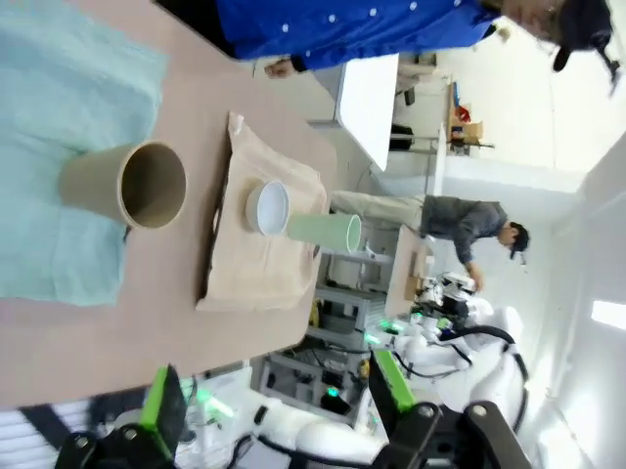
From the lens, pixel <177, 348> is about 58.4 centimeters away.
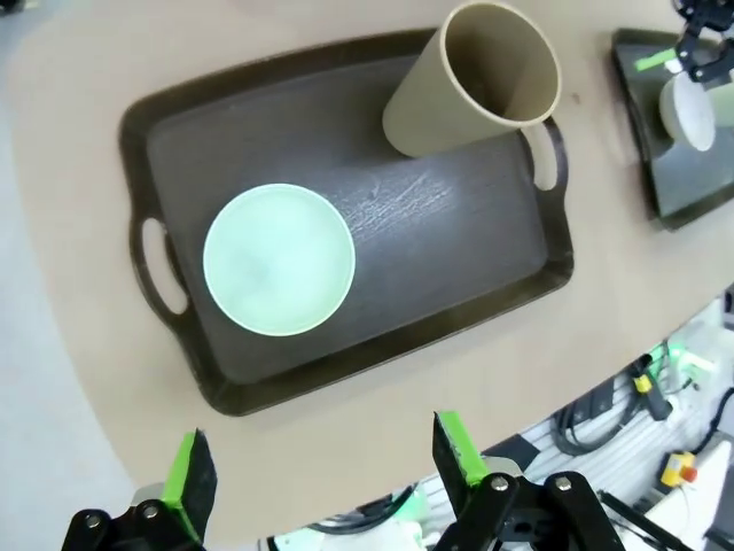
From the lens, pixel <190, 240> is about 34.2 centimeters away.
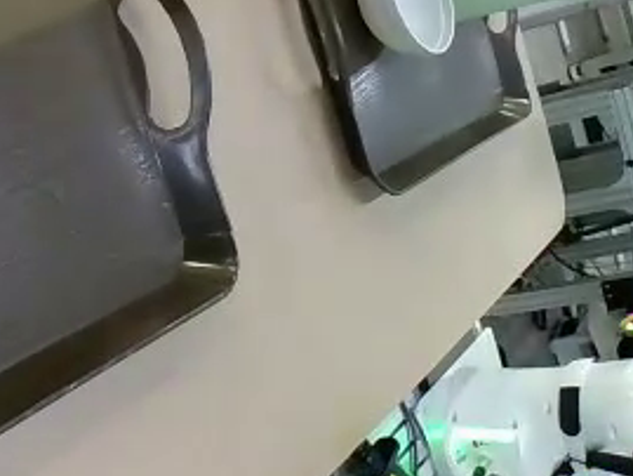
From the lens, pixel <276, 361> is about 56.7 centimeters away.
